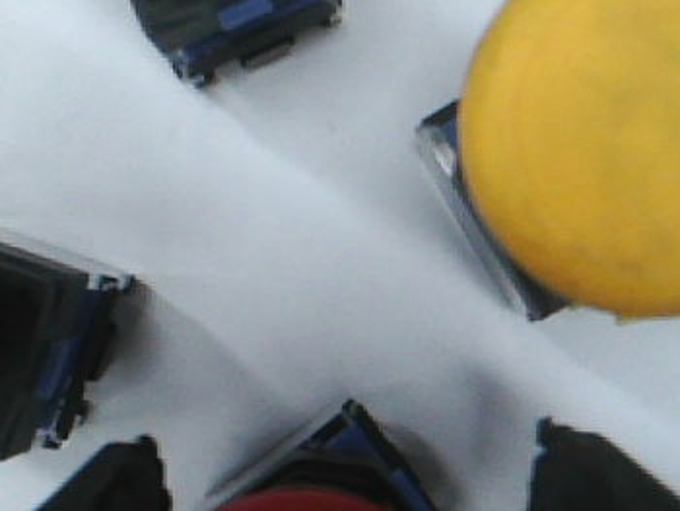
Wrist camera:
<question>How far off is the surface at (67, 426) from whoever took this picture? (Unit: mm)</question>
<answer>about 152 millimetres</answer>
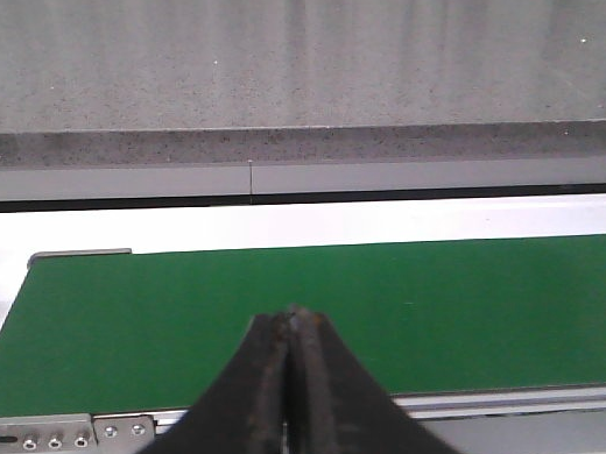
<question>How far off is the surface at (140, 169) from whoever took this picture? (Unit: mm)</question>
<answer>about 596 millimetres</answer>
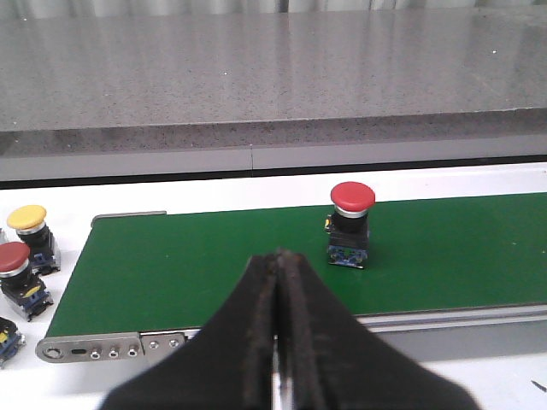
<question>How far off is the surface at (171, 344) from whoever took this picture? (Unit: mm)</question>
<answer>about 337 millimetres</answer>
